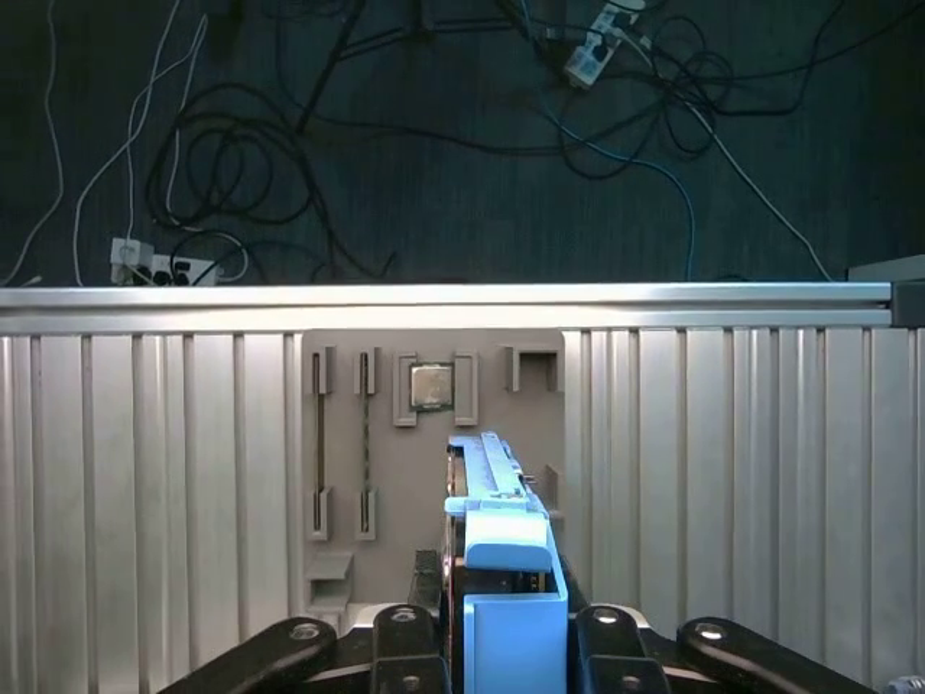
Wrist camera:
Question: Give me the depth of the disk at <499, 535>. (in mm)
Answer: 116 millimeters

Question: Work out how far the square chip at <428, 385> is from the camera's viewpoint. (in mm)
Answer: 445 millimeters

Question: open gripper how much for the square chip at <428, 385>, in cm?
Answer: 3.4 centimeters

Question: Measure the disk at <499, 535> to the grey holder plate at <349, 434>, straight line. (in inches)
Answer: 13.8 inches

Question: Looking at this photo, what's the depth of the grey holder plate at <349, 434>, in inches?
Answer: 17.7 inches

